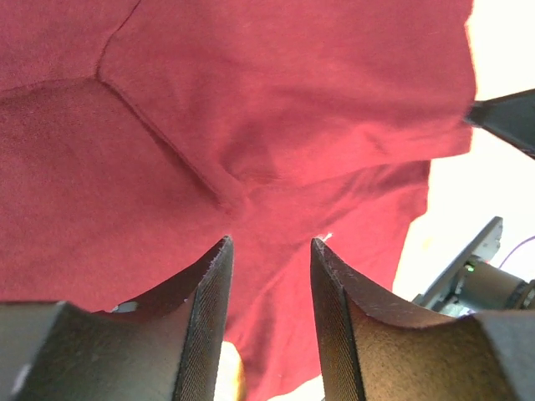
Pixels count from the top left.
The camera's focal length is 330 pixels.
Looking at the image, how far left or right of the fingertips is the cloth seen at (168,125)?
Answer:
4.7 cm to the left.
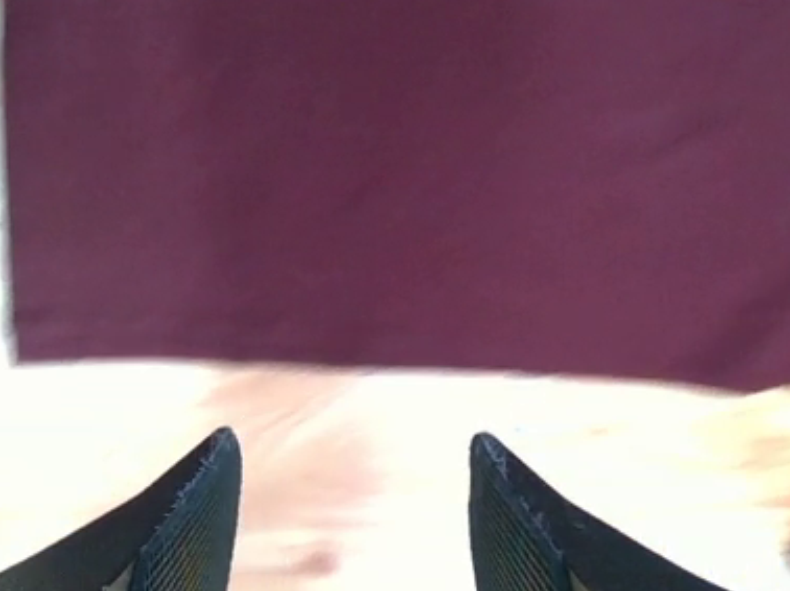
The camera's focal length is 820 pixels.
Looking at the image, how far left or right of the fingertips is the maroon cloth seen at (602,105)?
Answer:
8.5 cm to the right.
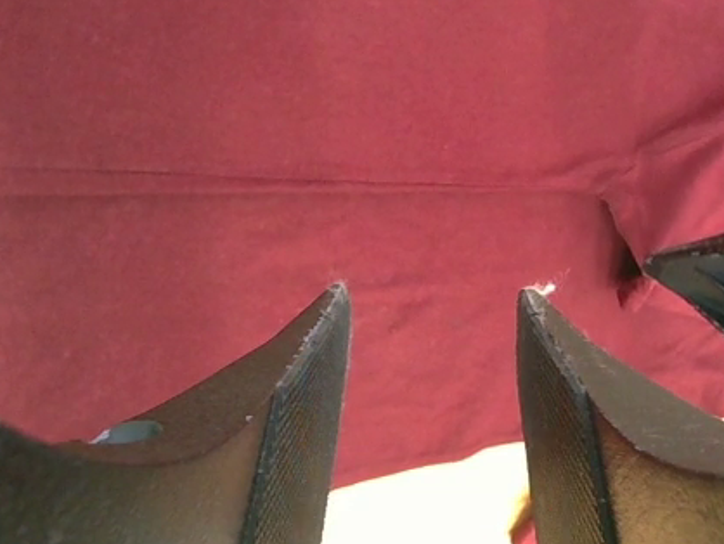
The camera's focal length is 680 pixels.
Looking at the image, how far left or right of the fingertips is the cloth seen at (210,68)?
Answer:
9.7 cm to the left.
